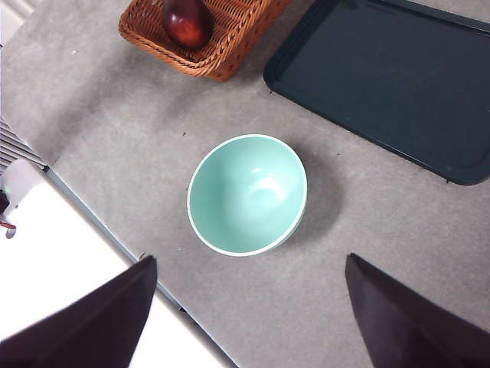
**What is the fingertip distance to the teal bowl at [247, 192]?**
25.9 centimetres

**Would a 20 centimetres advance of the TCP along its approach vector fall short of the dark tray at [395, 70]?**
Yes

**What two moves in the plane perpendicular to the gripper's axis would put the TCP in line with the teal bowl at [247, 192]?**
0.4 centimetres left, 7.5 centimetres down

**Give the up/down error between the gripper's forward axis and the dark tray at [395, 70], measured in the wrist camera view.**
5.0 centimetres up

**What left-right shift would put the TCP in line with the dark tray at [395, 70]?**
15.4 centimetres right

